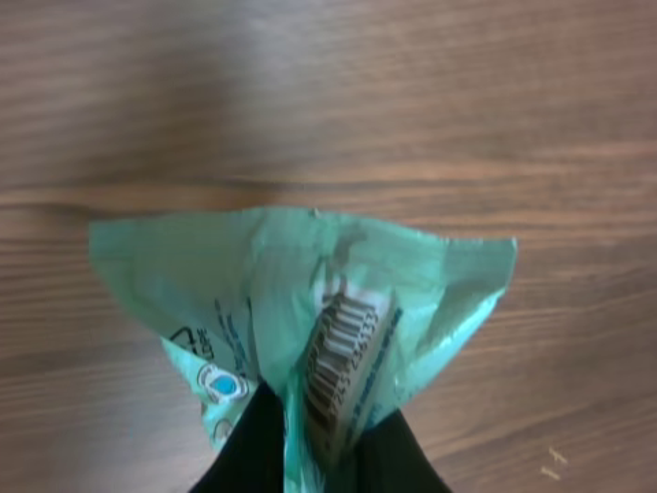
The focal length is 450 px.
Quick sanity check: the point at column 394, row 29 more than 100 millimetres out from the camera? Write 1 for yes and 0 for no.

1

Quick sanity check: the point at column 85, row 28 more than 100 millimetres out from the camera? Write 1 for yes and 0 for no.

1

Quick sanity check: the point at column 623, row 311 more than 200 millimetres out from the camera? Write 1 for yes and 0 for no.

1

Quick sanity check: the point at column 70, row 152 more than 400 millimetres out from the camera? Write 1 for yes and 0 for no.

0

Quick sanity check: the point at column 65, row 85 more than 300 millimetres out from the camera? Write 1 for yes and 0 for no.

0

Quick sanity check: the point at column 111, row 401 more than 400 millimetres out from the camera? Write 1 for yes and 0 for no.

0

